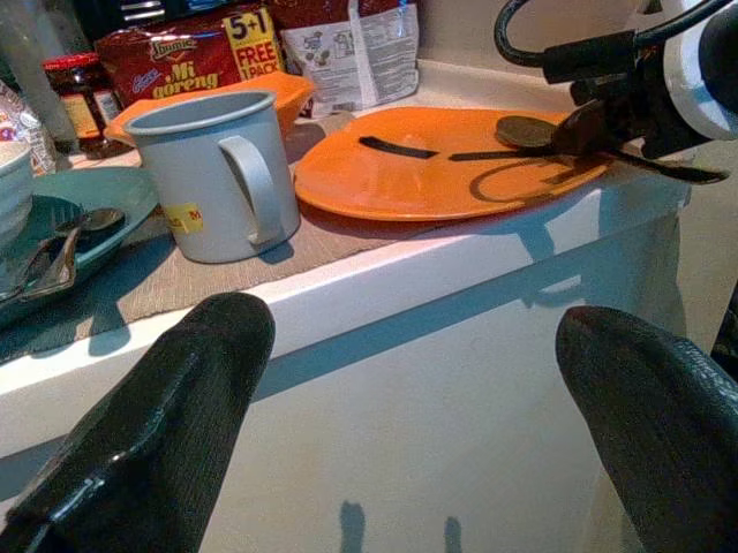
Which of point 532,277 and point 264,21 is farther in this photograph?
point 264,21

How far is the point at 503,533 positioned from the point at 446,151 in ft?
1.309

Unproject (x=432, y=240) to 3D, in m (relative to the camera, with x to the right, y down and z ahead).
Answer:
(0.031, -0.020, 0.255)

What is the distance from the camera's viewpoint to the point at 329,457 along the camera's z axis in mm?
325

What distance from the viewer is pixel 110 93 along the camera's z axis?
0.506m

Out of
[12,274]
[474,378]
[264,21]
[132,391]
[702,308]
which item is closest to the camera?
[132,391]

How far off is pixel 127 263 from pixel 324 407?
149 millimetres

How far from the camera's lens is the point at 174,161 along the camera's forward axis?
233mm

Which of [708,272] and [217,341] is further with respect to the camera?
[708,272]

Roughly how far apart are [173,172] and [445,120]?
247 millimetres

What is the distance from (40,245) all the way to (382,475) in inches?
10.79

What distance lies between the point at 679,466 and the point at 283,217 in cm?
23.1

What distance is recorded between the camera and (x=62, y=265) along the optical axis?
203 millimetres

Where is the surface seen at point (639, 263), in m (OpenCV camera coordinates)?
(0.193, -0.011, 0.344)

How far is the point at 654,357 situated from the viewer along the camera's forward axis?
7.2 cm

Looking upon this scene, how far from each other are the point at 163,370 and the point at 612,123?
254mm

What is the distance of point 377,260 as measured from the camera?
0.812 ft

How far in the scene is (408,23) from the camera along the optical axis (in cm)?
52.4

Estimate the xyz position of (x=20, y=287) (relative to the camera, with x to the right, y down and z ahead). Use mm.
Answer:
(-146, 4, 191)

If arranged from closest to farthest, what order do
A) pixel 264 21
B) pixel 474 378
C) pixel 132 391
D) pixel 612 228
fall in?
pixel 132 391
pixel 612 228
pixel 474 378
pixel 264 21

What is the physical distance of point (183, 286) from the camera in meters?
0.253

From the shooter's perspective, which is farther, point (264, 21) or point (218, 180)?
point (264, 21)

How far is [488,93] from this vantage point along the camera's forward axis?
1.513ft
